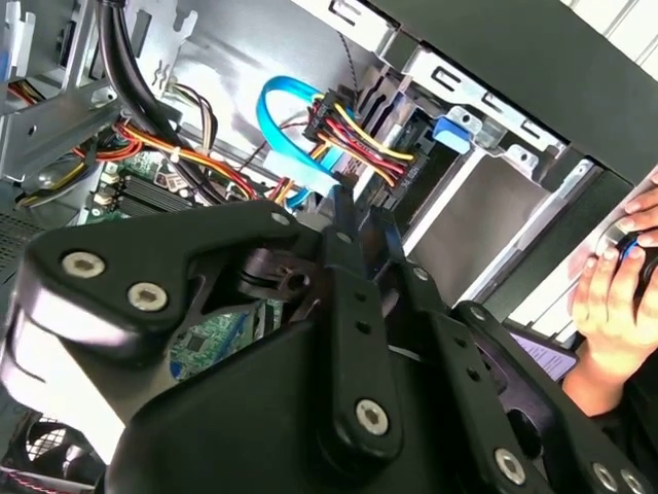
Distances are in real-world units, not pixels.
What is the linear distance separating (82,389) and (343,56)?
29.7 centimetres

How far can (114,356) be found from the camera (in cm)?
6.6

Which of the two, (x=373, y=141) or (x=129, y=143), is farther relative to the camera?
(x=129, y=143)

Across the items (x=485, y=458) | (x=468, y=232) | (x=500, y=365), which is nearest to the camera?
(x=485, y=458)

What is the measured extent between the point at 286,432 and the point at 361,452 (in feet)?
0.041

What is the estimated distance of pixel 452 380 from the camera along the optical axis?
8.0 cm

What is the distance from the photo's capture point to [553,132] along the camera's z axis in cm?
17.4

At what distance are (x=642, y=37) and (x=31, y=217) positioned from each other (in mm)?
499

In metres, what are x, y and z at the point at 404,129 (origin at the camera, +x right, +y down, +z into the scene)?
(0.038, -0.057, 0.200)

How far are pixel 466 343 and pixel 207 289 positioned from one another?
6.1 centimetres

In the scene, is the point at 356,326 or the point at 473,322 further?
the point at 473,322

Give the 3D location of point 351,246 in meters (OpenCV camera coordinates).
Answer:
(0.007, 0.000, 0.116)

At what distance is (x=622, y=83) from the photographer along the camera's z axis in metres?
0.160

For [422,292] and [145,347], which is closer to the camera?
[145,347]

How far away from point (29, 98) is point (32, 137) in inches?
4.24

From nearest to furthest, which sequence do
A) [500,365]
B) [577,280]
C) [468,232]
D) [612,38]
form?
[500,365]
[468,232]
[612,38]
[577,280]

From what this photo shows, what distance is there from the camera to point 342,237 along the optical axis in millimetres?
120

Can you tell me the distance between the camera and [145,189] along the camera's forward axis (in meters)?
0.331

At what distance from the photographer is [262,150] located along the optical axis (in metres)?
0.344

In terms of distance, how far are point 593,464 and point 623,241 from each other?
0.390m

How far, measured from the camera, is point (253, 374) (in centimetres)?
7.1

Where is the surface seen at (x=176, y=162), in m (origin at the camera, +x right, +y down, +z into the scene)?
(-0.095, -0.052, 0.253)

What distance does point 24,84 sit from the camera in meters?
0.271
